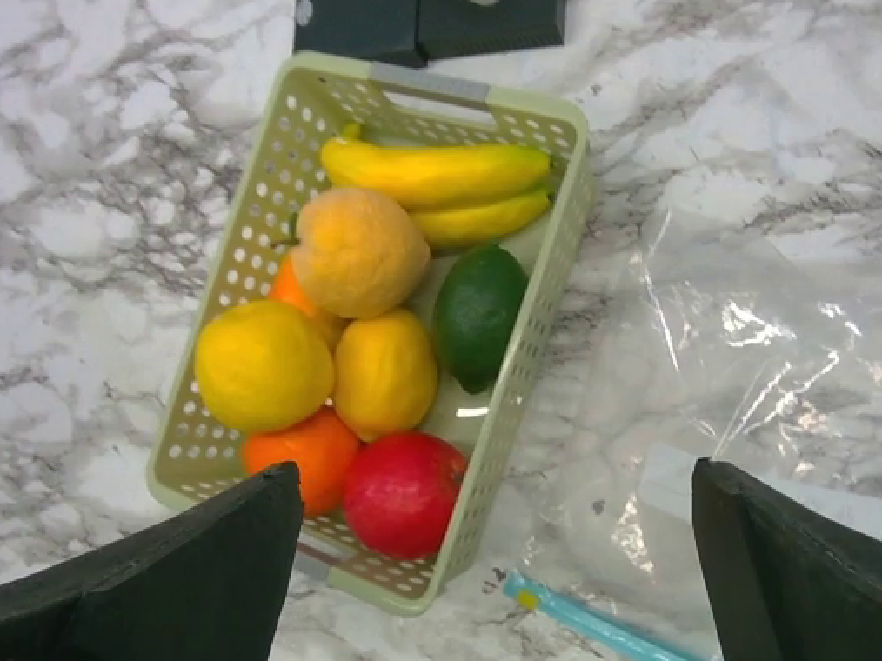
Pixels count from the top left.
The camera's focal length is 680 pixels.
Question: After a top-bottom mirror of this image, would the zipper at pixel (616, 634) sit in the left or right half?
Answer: right

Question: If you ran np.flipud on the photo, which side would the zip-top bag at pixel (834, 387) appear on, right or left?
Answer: right

